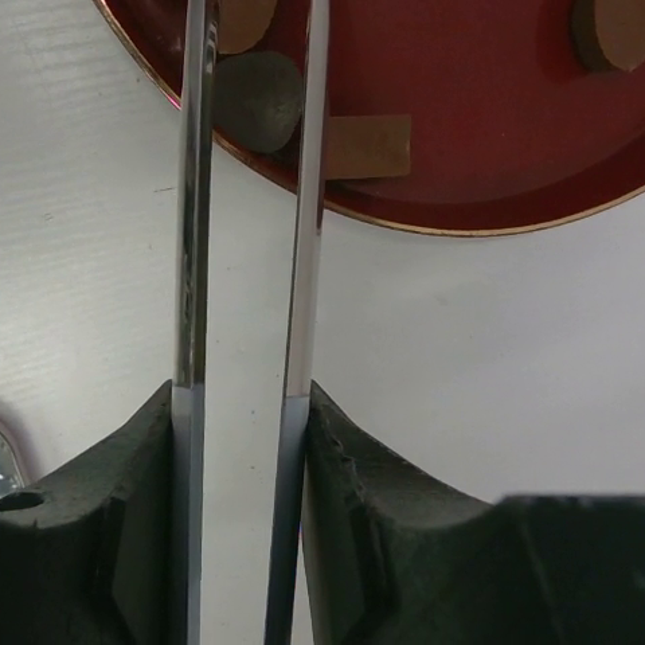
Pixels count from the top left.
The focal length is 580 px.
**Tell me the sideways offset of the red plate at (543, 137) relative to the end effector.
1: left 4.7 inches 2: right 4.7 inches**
2: right 4.7 inches

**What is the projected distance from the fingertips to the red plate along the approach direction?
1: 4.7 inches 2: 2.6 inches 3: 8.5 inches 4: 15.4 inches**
1: 4.7 inches

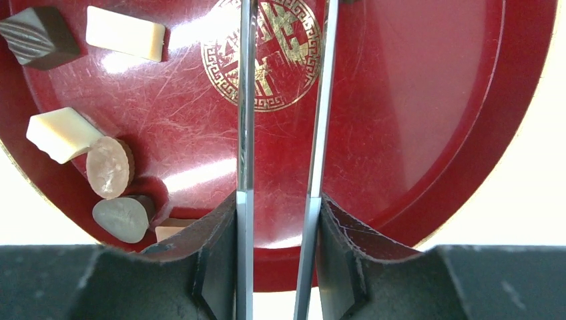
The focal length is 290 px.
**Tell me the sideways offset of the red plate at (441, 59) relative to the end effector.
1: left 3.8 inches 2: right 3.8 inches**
2: right 3.8 inches

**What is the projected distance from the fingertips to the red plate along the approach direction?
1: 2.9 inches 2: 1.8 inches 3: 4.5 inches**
1: 2.9 inches

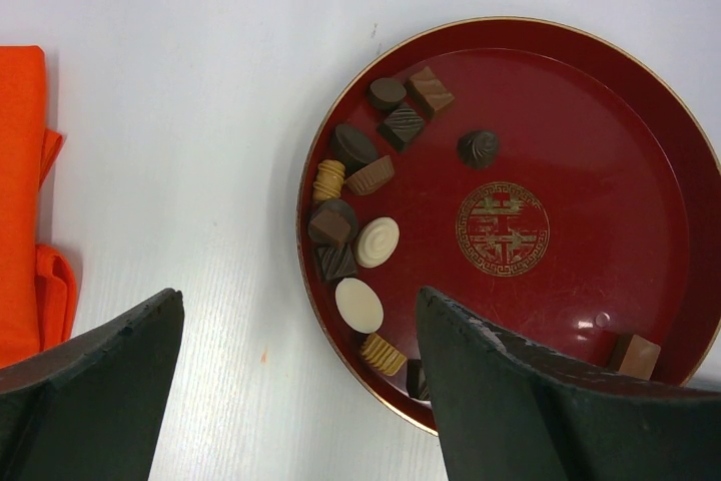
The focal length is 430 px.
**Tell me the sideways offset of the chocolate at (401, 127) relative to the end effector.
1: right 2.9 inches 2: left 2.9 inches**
1: right 2.9 inches

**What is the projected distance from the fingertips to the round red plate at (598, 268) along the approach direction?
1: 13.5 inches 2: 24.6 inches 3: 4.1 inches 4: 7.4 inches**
3: 4.1 inches

